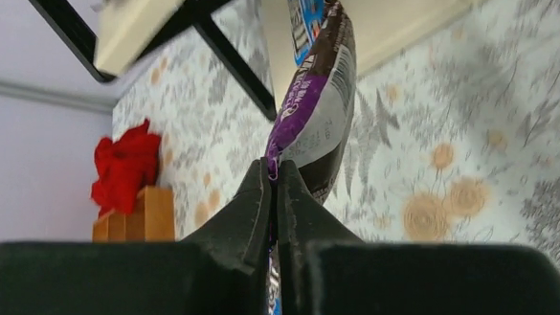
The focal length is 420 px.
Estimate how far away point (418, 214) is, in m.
0.353
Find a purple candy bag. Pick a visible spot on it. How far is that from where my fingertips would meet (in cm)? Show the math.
Where the fingertips would meet: at (275, 169), depth ≈ 14.9 cm
Purple candy bag: at (314, 118), depth ≈ 15.1 cm
Forward = object depth - fingertip depth = 15.1 - 14.9 = 0.2 cm
Right of the fingertips ≈ 1.4 cm
Down from the fingertips ≈ -1.8 cm
Straight-line distance = √(forward² + right² + down²) = √(0.2² + 1.4² + (-1.8)²) = 2.3 cm
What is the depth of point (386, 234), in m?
0.374
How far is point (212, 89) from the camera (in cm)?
65.6
